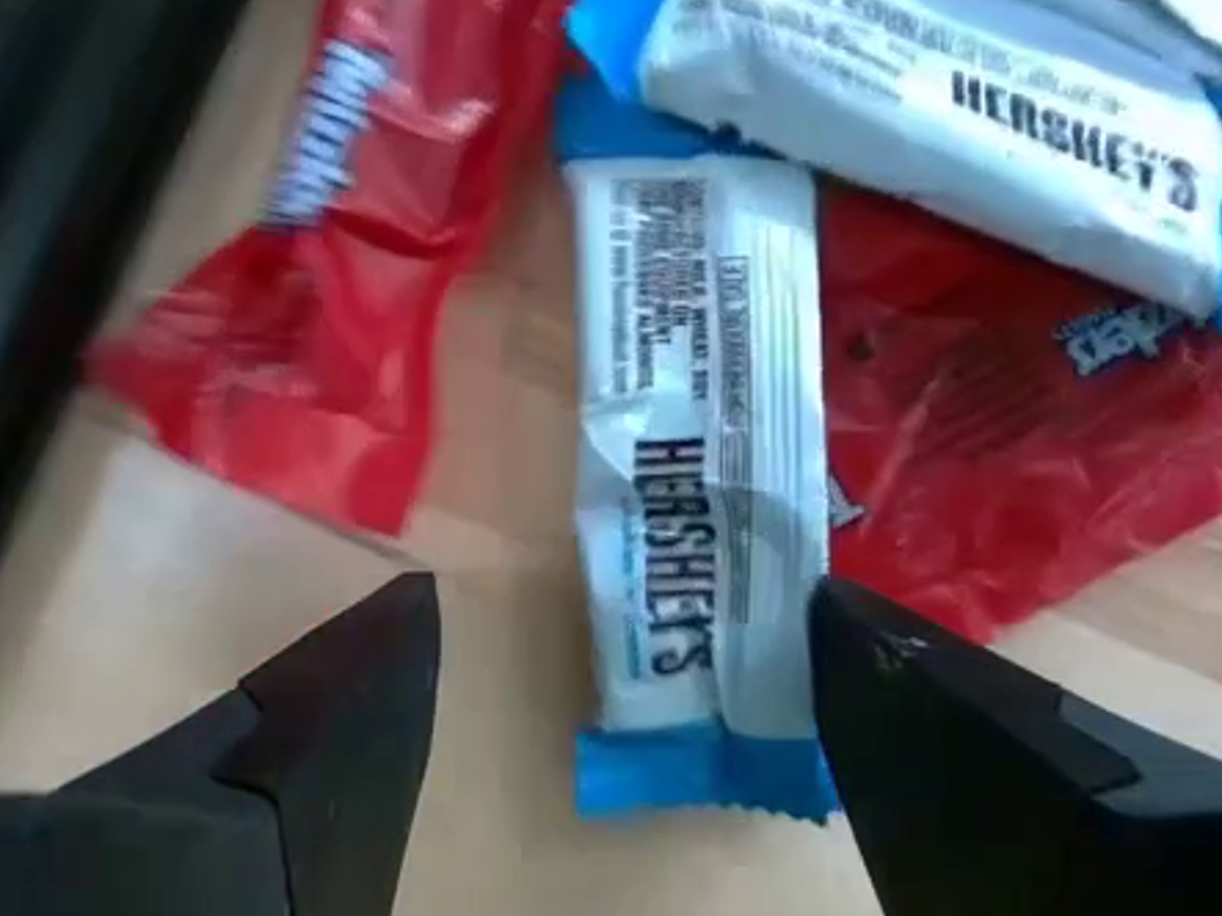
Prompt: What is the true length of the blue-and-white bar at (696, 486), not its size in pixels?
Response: About 8.2 centimeters

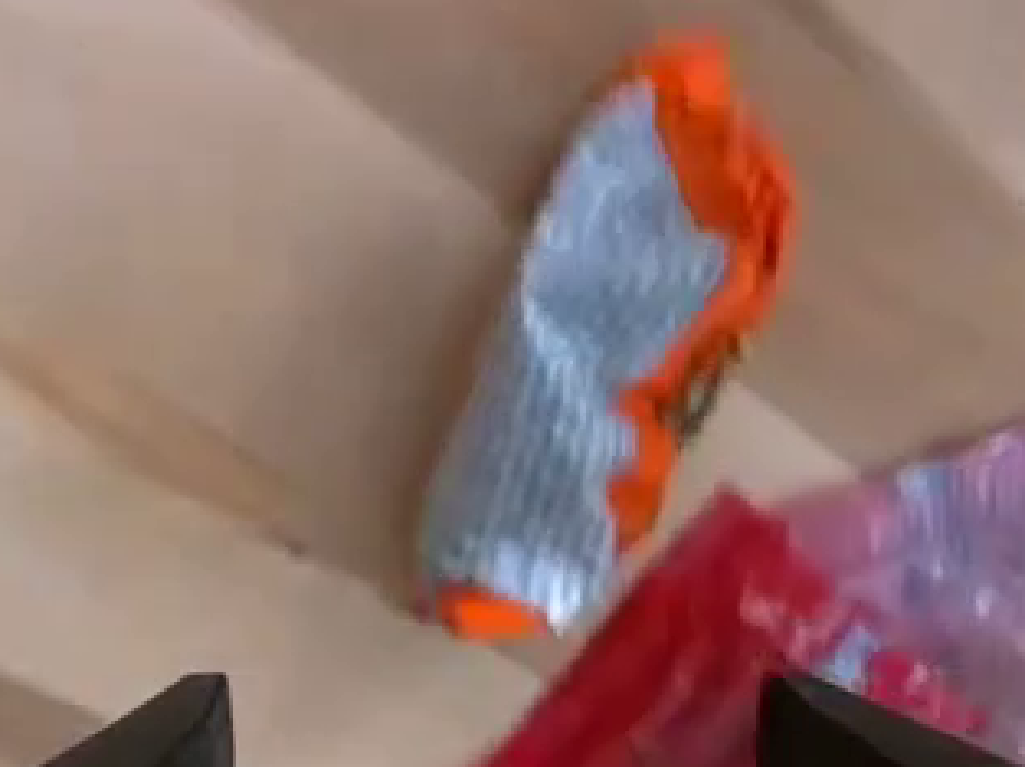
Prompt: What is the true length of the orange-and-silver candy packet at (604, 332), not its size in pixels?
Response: About 7.6 centimeters

